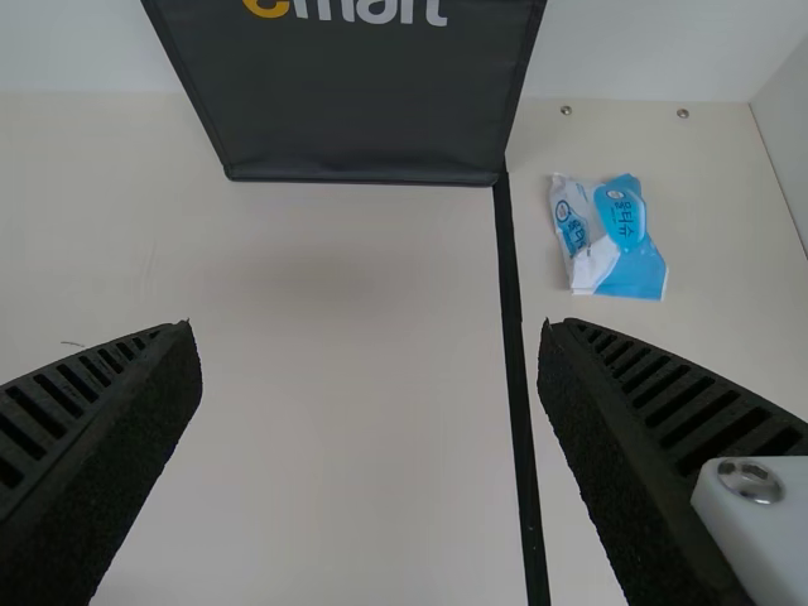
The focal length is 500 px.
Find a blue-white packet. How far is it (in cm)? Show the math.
Location: (612, 258)
Edges: (562, 249), (645, 227)
Size in the image = sqrt((645 - 562)^2 + (249 - 227)^2) = 86 px
Physical size: about 7.7 cm
Depth = focal length * physical size / size in the image = 500 * 7.7 / 86 = 44.8 cm
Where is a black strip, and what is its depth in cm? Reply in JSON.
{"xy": [537, 581], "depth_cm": 37.9}
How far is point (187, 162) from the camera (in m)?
0.551
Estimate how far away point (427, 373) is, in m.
0.450
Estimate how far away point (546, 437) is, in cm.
42.6
